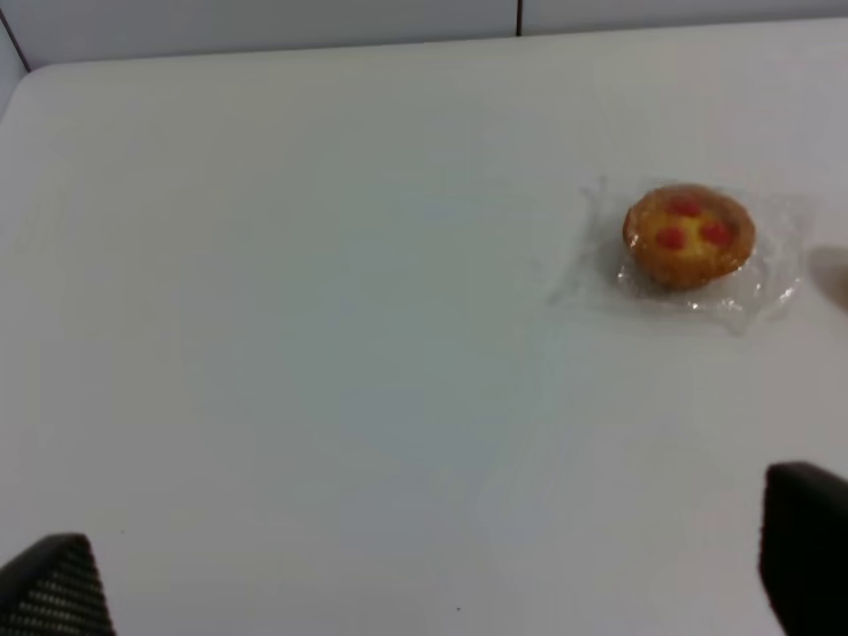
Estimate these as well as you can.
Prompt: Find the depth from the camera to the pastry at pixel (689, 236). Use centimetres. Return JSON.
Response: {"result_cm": 47.6}

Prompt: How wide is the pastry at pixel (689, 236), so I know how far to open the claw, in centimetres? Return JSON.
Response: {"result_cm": 7.5}

